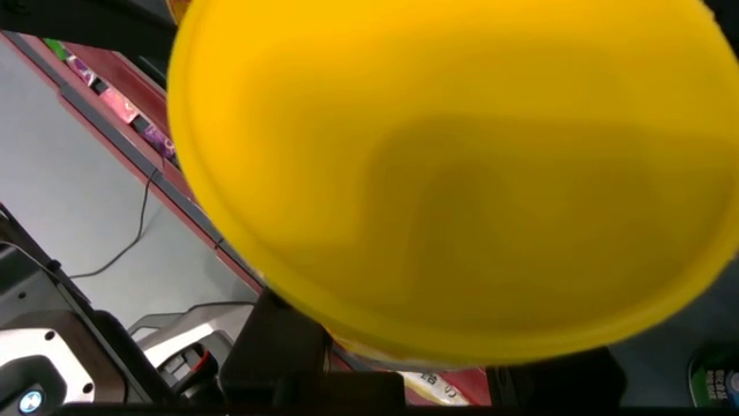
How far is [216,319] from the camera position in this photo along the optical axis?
98.6 cm

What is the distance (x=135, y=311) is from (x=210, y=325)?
319 mm

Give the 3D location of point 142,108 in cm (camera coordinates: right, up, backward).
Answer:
(-19.1, 8.5, -31.5)

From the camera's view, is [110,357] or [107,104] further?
[107,104]

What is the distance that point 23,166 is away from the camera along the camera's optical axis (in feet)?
3.967

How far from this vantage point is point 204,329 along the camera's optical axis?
97.5 cm

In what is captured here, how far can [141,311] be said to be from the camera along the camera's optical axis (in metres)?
1.122

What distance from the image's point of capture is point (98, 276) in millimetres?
1146

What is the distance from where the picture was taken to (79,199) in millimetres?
1183

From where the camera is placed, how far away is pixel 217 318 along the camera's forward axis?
98.9cm

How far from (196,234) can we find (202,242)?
3.0cm

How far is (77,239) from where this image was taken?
115.4 centimetres

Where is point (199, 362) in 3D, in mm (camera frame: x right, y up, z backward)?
(-433, -389, -954)

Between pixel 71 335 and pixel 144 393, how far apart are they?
0.082 meters

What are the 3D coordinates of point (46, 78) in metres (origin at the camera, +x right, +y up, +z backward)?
(-1.100, 0.447, -1.276)

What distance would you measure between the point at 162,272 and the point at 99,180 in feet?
1.204

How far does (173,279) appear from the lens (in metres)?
1.140

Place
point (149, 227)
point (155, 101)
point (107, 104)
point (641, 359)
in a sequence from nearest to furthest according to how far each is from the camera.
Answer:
point (641, 359) → point (155, 101) → point (107, 104) → point (149, 227)

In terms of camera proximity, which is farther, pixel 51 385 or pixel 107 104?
pixel 107 104

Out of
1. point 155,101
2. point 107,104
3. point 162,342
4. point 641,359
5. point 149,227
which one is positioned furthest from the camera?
point 149,227

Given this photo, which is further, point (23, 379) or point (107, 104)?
point (107, 104)

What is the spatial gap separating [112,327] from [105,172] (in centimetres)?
105.0

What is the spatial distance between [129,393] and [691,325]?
1.469ft
